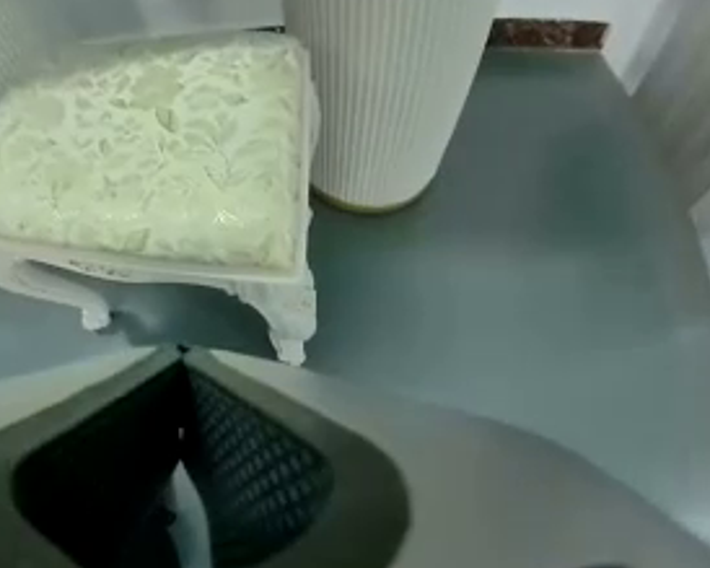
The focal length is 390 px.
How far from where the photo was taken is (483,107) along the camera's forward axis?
2.748 feet

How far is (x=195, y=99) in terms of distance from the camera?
0.289 metres

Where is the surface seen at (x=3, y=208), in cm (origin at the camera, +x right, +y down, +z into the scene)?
(-29.8, -4.8, 24.5)

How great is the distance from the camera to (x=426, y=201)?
30.22 inches

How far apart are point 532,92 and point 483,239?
0.389 meters

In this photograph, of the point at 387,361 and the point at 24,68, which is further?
the point at 387,361

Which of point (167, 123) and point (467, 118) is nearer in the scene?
point (167, 123)

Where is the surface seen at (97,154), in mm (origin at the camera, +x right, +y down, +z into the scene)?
(-208, -101, 263)

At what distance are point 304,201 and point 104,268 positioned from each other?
0.574 feet

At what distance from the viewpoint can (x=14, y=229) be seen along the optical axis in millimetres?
252

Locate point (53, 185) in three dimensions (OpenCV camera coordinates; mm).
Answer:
(-244, -71, 251)

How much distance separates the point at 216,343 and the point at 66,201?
433 mm

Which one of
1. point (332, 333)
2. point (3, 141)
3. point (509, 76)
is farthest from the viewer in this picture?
point (509, 76)

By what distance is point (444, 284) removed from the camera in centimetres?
73.4

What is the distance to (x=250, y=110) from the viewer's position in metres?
0.295

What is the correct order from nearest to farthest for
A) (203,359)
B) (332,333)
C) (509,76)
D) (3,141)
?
(203,359), (3,141), (332,333), (509,76)

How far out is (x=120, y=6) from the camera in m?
0.553

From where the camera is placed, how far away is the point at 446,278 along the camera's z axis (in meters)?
0.738

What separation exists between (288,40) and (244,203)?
0.189 m

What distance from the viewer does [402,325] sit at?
2.319 ft

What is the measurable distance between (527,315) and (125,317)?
2.298ft

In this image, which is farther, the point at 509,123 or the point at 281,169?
the point at 509,123

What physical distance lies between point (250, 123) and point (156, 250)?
128mm
